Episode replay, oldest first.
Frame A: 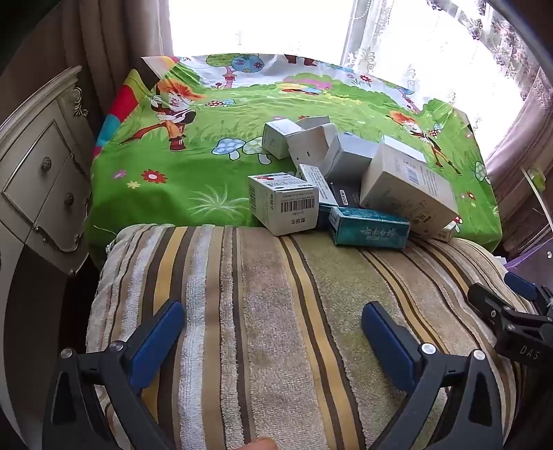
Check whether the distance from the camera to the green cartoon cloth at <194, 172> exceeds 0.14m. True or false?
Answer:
True.
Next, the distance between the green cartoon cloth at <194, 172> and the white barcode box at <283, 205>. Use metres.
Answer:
0.154
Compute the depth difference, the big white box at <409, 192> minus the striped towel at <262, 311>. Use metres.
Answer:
0.055
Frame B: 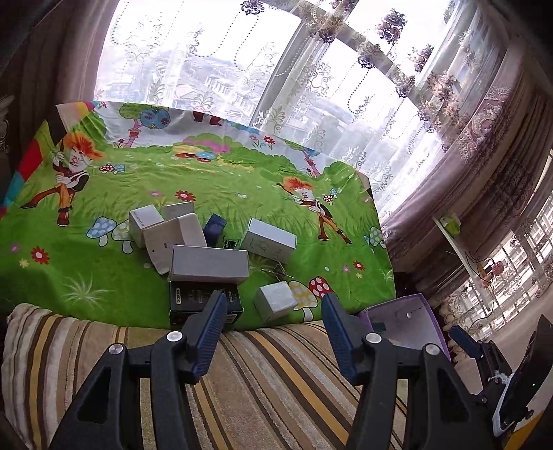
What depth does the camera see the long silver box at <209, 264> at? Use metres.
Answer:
0.224
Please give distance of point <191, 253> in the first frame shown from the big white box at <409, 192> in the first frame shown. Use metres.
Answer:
0.186
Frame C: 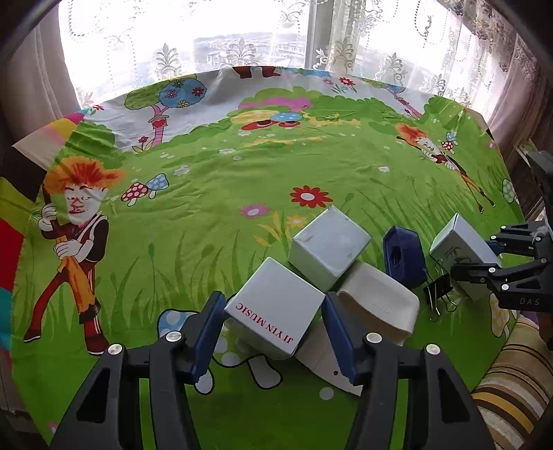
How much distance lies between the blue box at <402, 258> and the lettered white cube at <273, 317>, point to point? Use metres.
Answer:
0.111
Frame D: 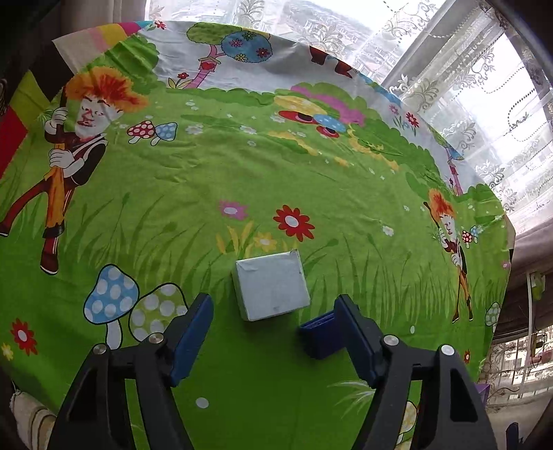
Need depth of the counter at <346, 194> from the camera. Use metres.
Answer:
0.237
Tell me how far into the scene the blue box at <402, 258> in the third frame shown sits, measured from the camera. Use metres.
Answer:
0.142
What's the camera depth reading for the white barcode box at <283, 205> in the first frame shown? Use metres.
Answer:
0.165
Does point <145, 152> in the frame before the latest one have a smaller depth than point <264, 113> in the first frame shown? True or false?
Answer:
True.
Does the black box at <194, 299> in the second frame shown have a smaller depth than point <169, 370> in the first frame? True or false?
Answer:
False.
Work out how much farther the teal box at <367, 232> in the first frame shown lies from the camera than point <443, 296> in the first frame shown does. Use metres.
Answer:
0.054
